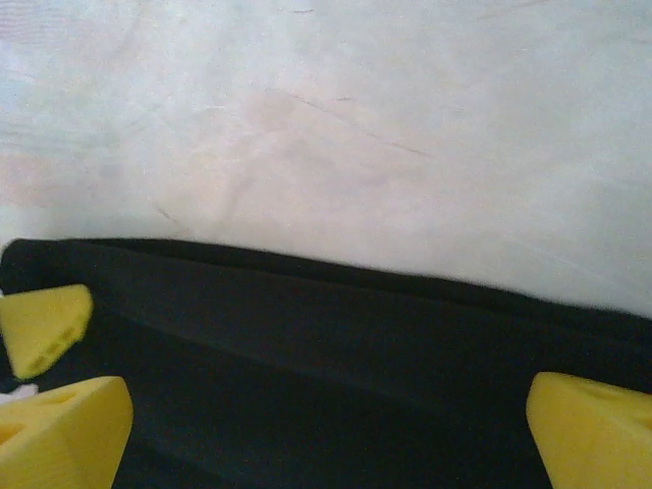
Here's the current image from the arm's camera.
Question: Depth estimate for the spot at 341,202, please. Measure in m.
Answer: roughly 0.14 metres

Question: Depth estimate for the spot at 644,320, please. Measure in m.
Answer: roughly 0.09 metres

Question: In the actual world, the spot at 341,202 is how far from the spot at 390,228, in m?
Answer: roughly 0.02 metres

Question: Is the spot at 132,214 further away from the camera than the spot at 390,228?
Answer: yep

Question: Tell me the distance from the camera to the spot at 572,401. Measure in m.
Answer: roughly 0.08 metres

Question: Out of the spot at 99,42 and the spot at 276,278, which one is the farther away?
Answer: the spot at 99,42

